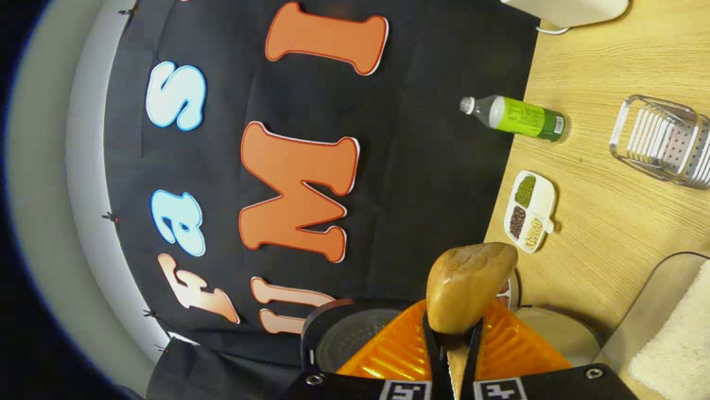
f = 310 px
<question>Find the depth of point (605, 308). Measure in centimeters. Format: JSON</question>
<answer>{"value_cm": 29.0}</answer>
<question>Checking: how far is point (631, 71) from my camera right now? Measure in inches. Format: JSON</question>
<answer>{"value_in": 9.9}</answer>
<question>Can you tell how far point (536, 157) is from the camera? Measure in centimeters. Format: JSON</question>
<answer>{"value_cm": 54.4}</answer>
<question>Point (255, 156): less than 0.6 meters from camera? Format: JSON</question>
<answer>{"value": false}</answer>
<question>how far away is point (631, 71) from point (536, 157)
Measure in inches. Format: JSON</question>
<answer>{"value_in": 12.3}</answer>
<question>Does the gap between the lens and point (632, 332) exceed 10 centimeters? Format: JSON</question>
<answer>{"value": true}</answer>
